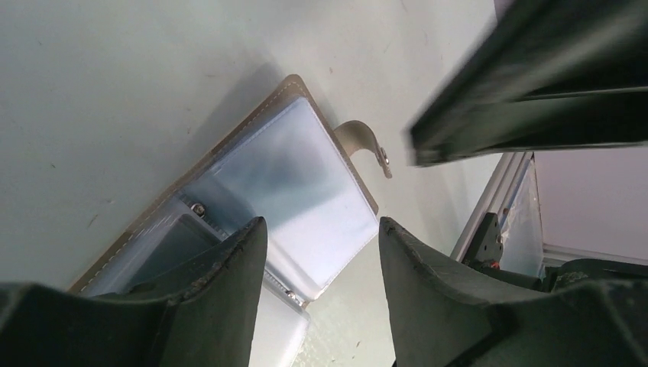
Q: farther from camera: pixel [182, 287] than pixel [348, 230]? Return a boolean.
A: False
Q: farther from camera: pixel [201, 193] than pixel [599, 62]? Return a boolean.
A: True
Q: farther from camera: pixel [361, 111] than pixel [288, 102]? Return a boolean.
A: True
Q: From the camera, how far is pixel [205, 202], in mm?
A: It's 134 millimeters away.
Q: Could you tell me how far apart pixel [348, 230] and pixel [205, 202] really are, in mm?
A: I'd say 83 millimeters.
